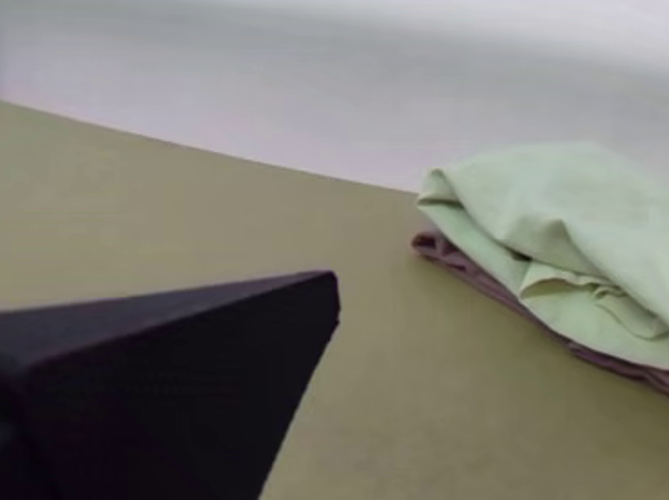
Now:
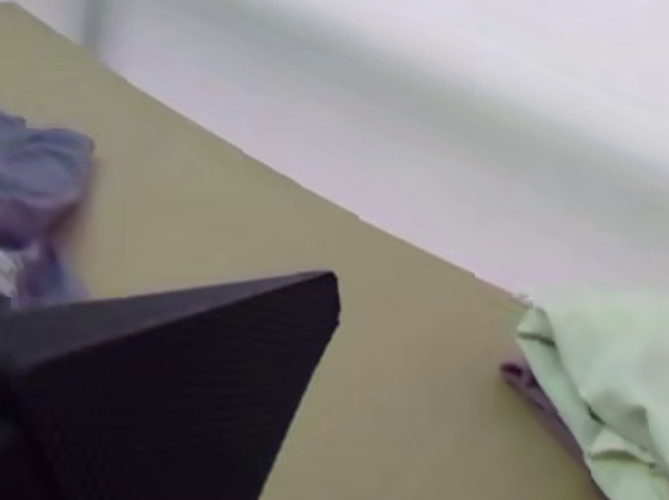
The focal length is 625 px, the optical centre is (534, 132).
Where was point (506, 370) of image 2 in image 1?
[419, 244]
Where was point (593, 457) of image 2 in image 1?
[527, 296]
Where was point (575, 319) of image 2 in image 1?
[474, 170]
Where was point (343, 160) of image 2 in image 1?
[228, 120]
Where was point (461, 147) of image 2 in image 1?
[336, 72]
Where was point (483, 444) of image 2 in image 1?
[411, 313]
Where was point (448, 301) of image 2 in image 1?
[353, 207]
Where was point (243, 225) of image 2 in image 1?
[138, 184]
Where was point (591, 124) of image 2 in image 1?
[455, 13]
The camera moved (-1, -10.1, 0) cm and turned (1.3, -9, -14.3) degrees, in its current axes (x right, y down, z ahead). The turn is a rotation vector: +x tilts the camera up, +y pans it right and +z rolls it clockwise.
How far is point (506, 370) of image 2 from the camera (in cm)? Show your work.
Match in image 1: (419, 244)
Lens distortion: too large to triangulate
Estimated depth ≈ 44.7 cm
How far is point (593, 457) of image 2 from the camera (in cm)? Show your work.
Match in image 1: (527, 296)
Lens distortion: too large to triangulate
Estimated depth ≈ 36.2 cm
